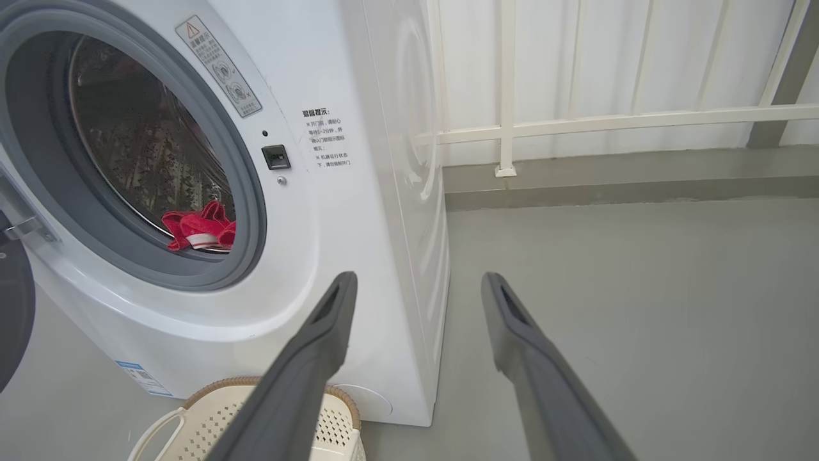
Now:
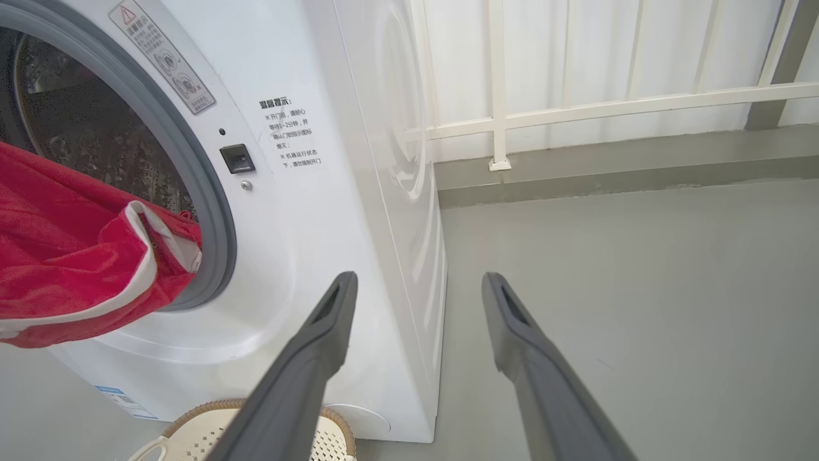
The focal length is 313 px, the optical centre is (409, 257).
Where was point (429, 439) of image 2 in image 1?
[427, 423]
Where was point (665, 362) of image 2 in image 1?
[653, 364]
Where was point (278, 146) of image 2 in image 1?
[314, 148]
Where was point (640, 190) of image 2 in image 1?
[640, 202]
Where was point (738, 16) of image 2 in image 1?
[742, 38]
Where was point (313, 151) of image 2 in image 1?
[344, 154]
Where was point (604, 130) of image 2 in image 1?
[609, 142]
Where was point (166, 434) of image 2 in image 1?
[185, 406]
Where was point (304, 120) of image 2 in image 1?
[339, 128]
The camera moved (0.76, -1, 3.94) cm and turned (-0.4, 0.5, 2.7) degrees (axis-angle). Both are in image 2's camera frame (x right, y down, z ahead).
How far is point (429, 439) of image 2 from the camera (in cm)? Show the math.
Match in image 1: (427, 423)
Lens distortion: small
With the camera's turn undone = (427, 423) rotated by (0.4, -0.5, -2.7) degrees = (432, 419)
Parallax in y = 419 - 439 = -20 px
Pixels from centre = 419 - 257 = 162 px
Depth = (focal length · move down - pixels from centre · move ahead) / parallax = (313 · (-1) - 162 · 3.94) / (-20) = (-313 - 638.28) / (-20) = -951.28 / (-20) = 47.6 cm
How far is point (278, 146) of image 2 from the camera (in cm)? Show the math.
Match in image 1: (314, 148)
Lens distortion: small
With the camera's turn undone = (314, 148) rotated by (0.4, -0.5, -2.7) degrees = (306, 150)
Parallax in x = 306 - 278 = 28 px
Pixels from centre = 306 - 409 = -103 px
Depth = (focal length · move right - pixels from centre · move ahead) / parallax = (313 · 0.76 - (-103) · 3.94) / 28 = (237.88 - (-405.82)) / 28 = 643.7 / 28 = 23.0 cm
